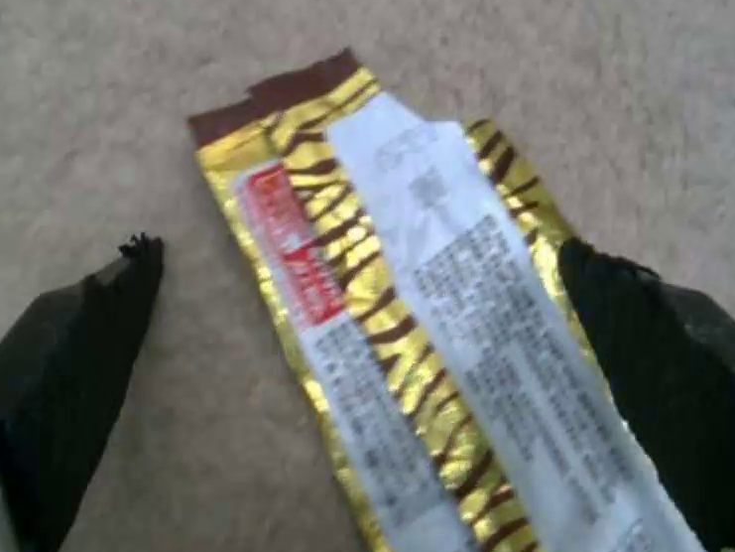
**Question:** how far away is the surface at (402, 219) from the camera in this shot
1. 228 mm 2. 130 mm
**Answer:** 2. 130 mm

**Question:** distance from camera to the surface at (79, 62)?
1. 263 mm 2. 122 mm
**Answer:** 2. 122 mm

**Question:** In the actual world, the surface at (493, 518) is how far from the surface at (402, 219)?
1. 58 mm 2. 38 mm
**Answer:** 1. 58 mm

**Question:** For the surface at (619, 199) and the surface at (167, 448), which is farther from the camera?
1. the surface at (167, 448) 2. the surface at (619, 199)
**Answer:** 2. the surface at (619, 199)

